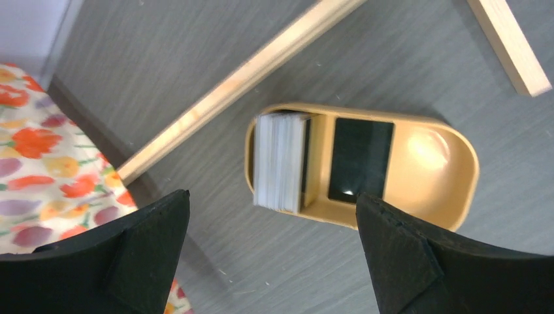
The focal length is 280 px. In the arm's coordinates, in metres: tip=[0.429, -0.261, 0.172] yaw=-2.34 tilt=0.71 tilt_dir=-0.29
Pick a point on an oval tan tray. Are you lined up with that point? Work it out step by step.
Oval tan tray: pixel (433, 161)
Where the gripper would land, going straight down: (328, 142)
Gap right in the image ≈ 0.095 m
Gap up in the image ≈ -0.011 m
Image right, in the arm's axes = (cos(yaw), sin(yaw)) = (cos(-2.34), sin(-2.34)) = (-0.696, -0.718)
Image up, in the arm's axes = (-sin(yaw), cos(yaw)) = (0.718, -0.696)
Move = gap right × image right + gap up × image up = 0.095 × (-0.696, -0.718) + (-0.011) × (0.718, -0.696) = (-0.074, -0.061) m
Goal = tip + move = (0.429, -0.261) + (-0.074, -0.061) = (0.355, -0.322) m
Distance to move = √((-0.074)² + (-0.061)²) = 0.096 m
Lined up (within 0.02 m)? 0.096 ≥ 0.02, so no
